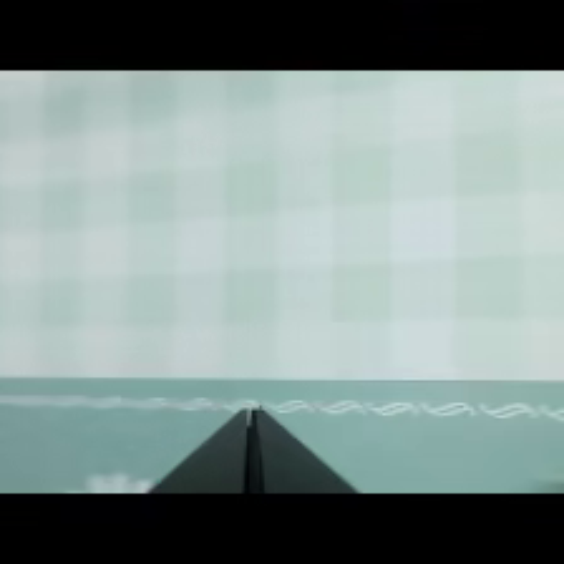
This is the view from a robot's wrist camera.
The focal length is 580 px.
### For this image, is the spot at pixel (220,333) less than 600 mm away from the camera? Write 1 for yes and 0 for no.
1

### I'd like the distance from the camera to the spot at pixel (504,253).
Approx. 374 mm

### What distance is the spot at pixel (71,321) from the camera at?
Approx. 463 mm

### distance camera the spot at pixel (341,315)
Approx. 406 mm

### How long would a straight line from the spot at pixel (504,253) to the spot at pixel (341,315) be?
Approx. 113 mm

